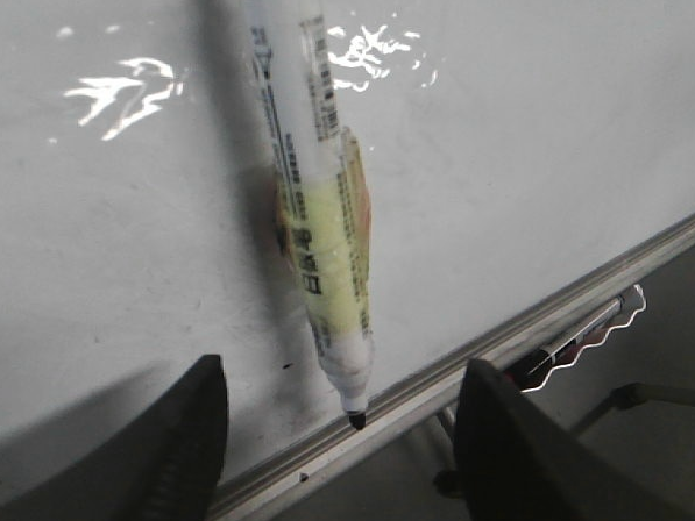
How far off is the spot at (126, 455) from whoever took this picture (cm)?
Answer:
7.6 cm.
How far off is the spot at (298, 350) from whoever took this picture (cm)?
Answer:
16.1 cm.
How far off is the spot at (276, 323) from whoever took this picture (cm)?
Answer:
15.3 cm.
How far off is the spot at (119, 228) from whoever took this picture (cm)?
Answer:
12.1 cm.
